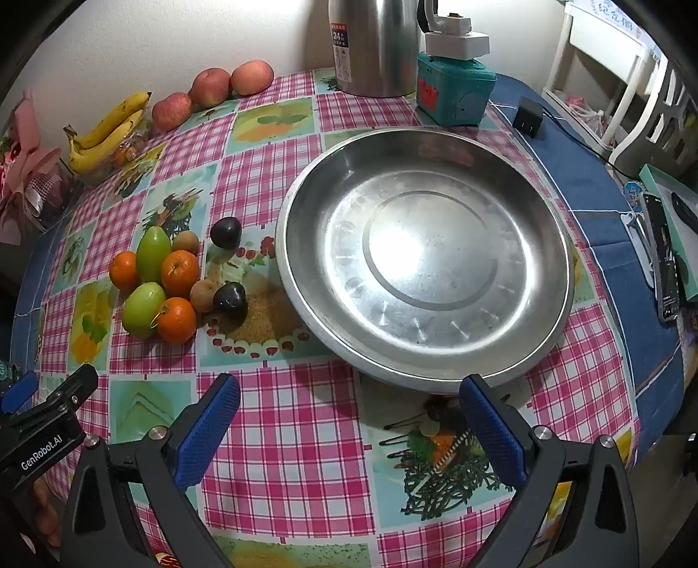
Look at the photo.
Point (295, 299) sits 6.4 inches from the camera.
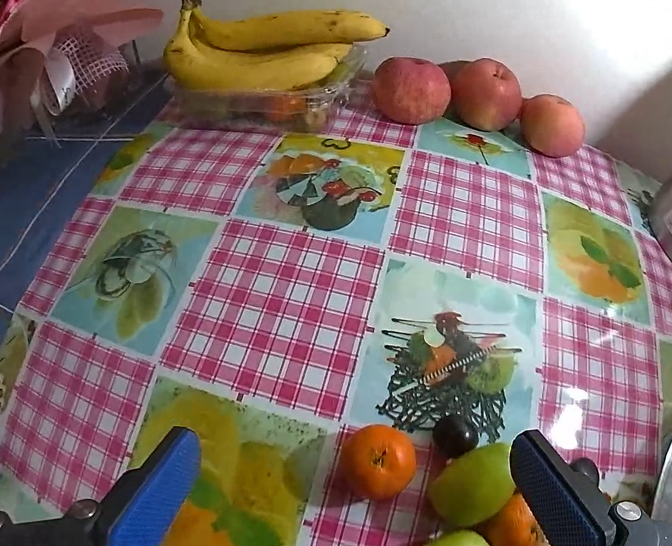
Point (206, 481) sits 7.2 inches from the camera.
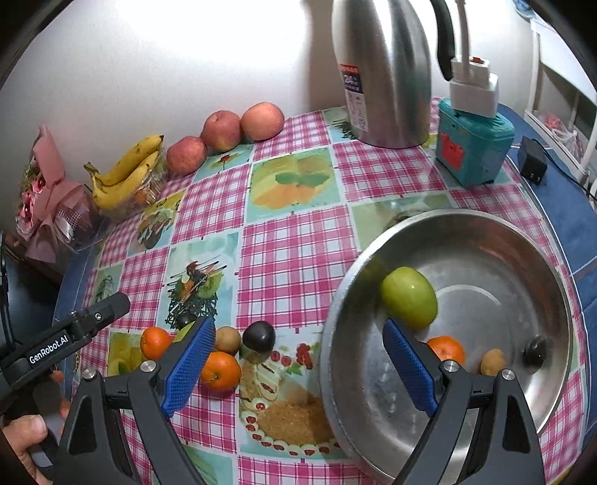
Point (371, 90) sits 8.3 inches from the camera.
